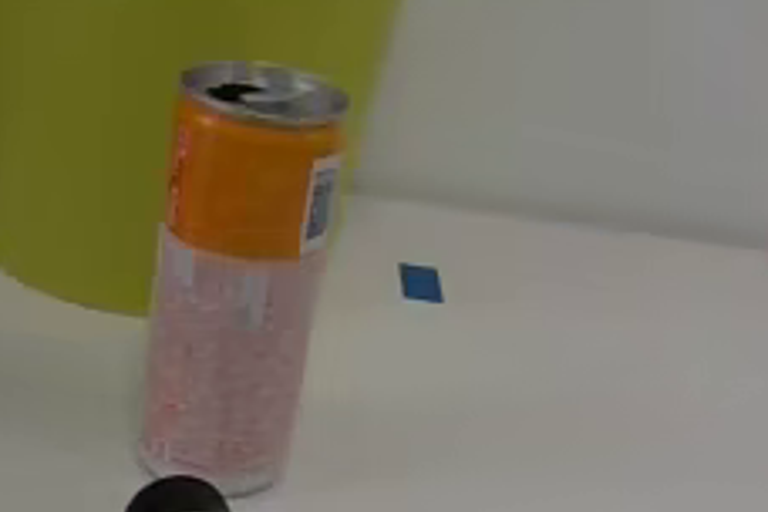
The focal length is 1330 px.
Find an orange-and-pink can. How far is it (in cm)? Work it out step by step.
Location: (244, 237)
Edges: (159, 267), (319, 289)
Span in the image = √((319 − 159)² + (289 − 267)²) = 162 px
Physical span ≈ 5.0 cm
Distance from the camera = focal length × physical span / span in the image = 1330 × 5.0 / 162 = 41.0 cm
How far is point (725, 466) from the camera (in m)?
0.518
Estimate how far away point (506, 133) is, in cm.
69.9
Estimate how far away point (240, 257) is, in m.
0.395
